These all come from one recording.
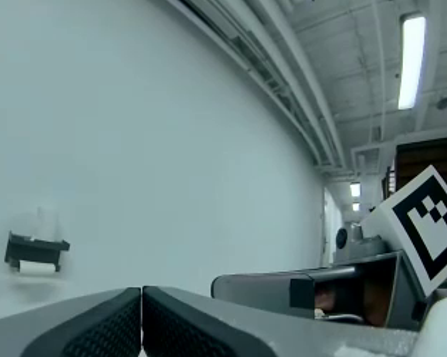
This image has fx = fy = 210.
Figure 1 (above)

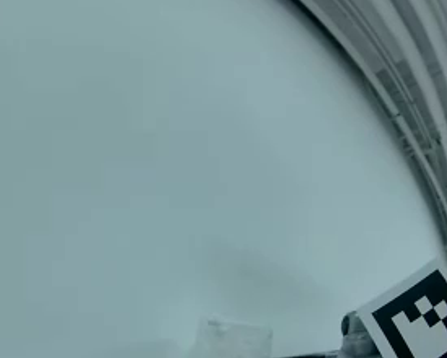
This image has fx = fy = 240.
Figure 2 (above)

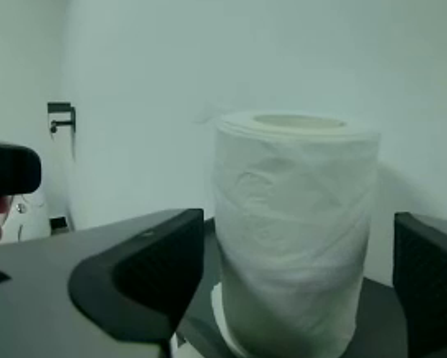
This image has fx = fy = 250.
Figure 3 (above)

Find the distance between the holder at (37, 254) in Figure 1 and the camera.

About 0.46 meters from the camera.

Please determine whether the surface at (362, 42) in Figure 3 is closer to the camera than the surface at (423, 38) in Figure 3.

No.

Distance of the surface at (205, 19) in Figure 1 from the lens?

That's 1.48 meters.

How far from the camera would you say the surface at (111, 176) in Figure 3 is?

That's 0.58 meters.

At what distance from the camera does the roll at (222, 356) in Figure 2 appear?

Looks like 0.15 meters.

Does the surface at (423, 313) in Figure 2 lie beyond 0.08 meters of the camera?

Yes.

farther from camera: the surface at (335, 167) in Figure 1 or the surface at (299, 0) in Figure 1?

The surface at (335, 167) in Figure 1 lies farther out.

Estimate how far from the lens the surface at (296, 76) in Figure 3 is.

I'd say 0.16 meters.

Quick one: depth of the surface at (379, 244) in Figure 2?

Its depth is about 0.70 meters.

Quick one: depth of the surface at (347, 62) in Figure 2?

Somewhere near 1.50 meters.

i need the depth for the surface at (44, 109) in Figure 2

That's 0.23 meters.

